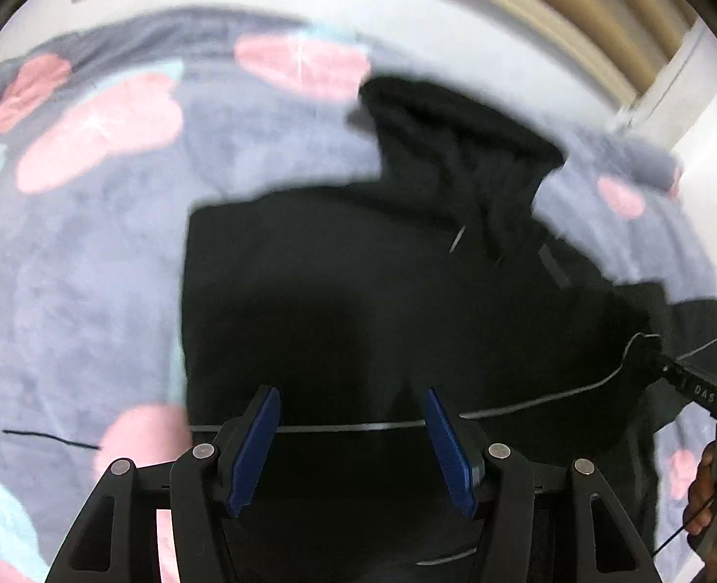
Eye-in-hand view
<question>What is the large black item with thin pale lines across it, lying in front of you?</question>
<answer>It is a black garment that looks like a jacket.</answer>
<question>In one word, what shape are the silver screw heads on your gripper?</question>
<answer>Round</answer>
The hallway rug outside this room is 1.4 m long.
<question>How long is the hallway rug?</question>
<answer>1.4 m long</answer>
<question>Determine the distance from the black hooded jacket at column 361, row 295 to the hood at column 454, row 138. Answer in centimetres.</question>
<answer>Around 27.6 cm.</answer>
<question>Estimate the distance between the camera and the spot at column 314, row 165. Answer in centimetres.</question>
<answer>Around 31.4 cm.</answer>
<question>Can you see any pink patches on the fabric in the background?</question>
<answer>Yes, there are pink patches on the fabric.</answer>
<question>Which is nearer in depth, the black hooded jacket at column 361, row 295 or the hood at column 454, row 138?</question>
<answer>The black hooded jacket.</answer>
